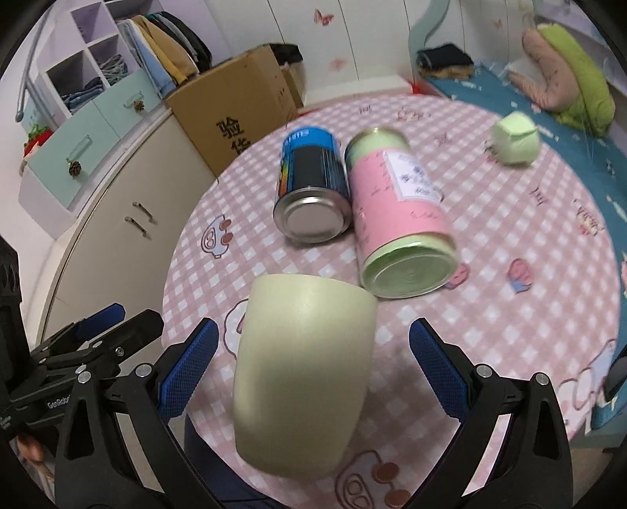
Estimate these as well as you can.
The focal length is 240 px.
Prompt: Please tell me the depth of the pale green cup at (302, 372) as seen from the camera. Measure in millimetres.
Response: 91 millimetres

Prompt: Report the depth value at the round table at (510, 243). Measure in millimetres.
Response: 162 millimetres

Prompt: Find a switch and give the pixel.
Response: There isn't a switch in this view.

